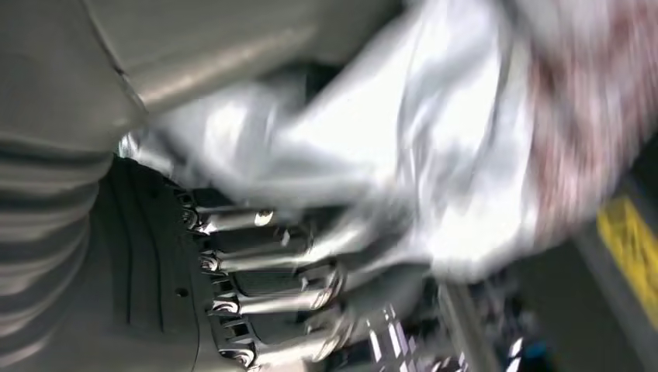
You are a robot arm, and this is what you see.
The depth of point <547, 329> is 0.266 m.
